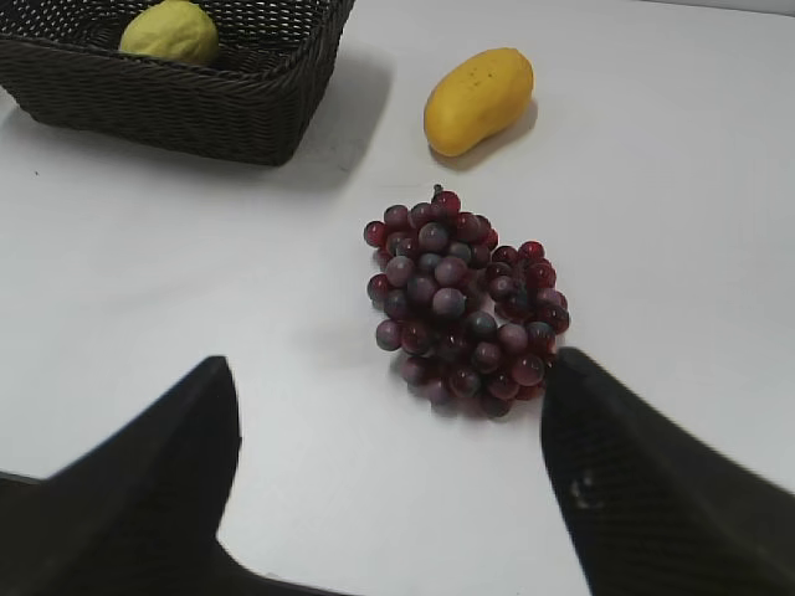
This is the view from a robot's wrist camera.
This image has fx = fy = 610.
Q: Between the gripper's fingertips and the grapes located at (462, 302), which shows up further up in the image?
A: the grapes located at (462, 302)
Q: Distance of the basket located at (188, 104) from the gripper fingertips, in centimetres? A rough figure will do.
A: 38
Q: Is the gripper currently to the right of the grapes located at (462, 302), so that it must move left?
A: no
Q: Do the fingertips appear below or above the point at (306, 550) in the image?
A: above
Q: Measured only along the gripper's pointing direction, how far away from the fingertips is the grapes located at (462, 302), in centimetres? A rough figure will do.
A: 20
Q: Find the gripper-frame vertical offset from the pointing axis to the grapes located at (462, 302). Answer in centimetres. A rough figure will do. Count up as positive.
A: -8
